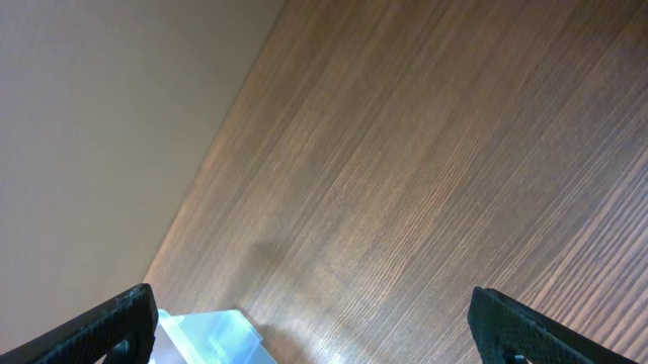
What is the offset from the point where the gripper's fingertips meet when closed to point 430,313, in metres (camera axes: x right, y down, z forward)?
(0.124, 0.116, 0.274)

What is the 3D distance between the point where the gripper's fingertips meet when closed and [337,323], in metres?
0.36

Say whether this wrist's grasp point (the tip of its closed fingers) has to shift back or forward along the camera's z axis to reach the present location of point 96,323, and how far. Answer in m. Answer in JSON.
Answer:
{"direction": "back", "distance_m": 0.026}

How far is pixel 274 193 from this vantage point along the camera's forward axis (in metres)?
0.50

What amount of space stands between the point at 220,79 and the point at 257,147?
0.424 ft

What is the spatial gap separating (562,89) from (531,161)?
8.1cm

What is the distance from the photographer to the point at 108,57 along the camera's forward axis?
421 millimetres

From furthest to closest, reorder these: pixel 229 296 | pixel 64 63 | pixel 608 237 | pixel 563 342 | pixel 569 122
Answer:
1. pixel 229 296
2. pixel 64 63
3. pixel 569 122
4. pixel 608 237
5. pixel 563 342

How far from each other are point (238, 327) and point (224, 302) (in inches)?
2.45

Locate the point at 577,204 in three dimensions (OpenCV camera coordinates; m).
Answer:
(0.252, 0.024, 0.320)

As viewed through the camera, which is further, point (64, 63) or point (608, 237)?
point (64, 63)

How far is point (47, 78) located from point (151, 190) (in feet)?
0.71

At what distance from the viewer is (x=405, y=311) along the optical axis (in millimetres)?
382

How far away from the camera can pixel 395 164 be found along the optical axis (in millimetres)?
415

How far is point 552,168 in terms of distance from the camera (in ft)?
1.10

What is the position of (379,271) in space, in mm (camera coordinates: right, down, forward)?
(72, 112, 405)

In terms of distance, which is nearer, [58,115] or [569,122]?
[569,122]

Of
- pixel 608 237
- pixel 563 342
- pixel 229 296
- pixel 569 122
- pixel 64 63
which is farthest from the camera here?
pixel 229 296

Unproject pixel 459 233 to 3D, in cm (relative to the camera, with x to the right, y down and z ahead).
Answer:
(15.5, 5.9, 36.8)

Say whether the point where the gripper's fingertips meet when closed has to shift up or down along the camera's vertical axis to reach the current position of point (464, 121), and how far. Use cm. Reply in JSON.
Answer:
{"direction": "up", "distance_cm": 10.4}

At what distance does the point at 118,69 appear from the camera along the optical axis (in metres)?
0.43

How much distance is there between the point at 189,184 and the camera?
23.37 inches

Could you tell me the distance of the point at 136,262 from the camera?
0.60 meters

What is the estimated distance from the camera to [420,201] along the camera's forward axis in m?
0.39

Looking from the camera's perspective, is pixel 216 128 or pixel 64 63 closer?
pixel 64 63

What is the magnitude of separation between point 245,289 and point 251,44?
0.40m

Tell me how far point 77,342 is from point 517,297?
1.235 ft
